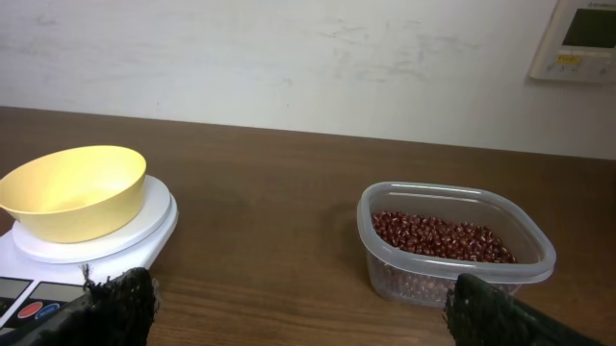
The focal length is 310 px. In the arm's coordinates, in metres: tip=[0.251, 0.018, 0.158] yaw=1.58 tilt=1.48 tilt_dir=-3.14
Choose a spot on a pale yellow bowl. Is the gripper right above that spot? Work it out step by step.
Pale yellow bowl: pixel (71, 193)
Spot straight below the gripper: below the image
Offset right in the image: about -0.247 m
Offset up in the image: about 0.210 m
Image right, in the arm's axes = (cos(yaw), sin(yaw)) = (cos(1.58), sin(1.58)) = (-0.009, 1.000)
Image up, in the arm's axes = (-sin(yaw), cos(yaw)) = (-1.000, -0.009)
Move = offset right * image right + offset up * image up = -0.247 * (-0.009, 1.000) + 0.210 * (-1.000, -0.009) = (-0.208, -0.249) m
New position = tip + move = (0.251, 0.018) + (-0.208, -0.249) = (0.043, -0.231) m
Length of the move = sqrt((-0.208)^2 + (-0.249)^2) = 0.324 m
Lined up (within 0.02 m)? 0.324 >= 0.02, so no
